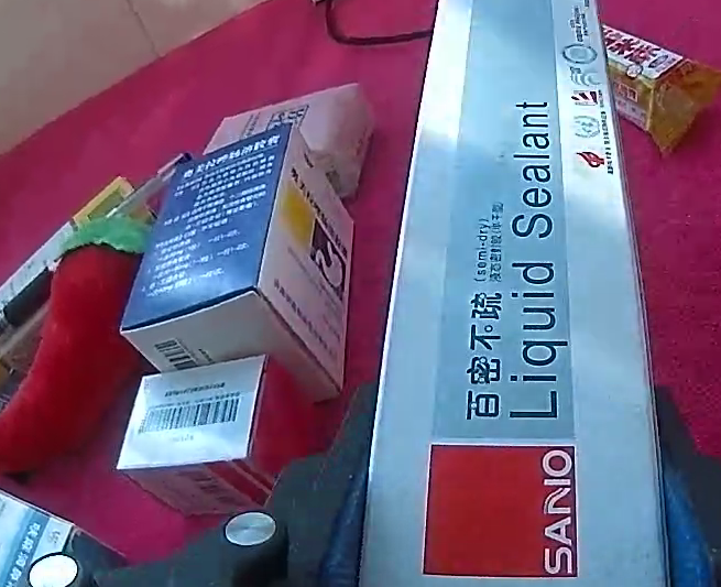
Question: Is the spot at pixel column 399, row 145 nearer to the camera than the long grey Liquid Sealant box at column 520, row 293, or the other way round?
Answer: the long grey Liquid Sealant box at column 520, row 293

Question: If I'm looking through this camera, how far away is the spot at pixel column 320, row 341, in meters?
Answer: approximately 0.200 meters

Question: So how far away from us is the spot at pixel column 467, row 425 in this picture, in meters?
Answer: approximately 0.096 meters

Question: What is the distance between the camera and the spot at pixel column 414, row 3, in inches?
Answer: approximately 14.7 inches

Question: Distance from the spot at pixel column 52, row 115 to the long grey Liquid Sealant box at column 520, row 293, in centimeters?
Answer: approximately 53.6 centimeters

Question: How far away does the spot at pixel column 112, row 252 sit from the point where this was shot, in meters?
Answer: approximately 0.246 meters

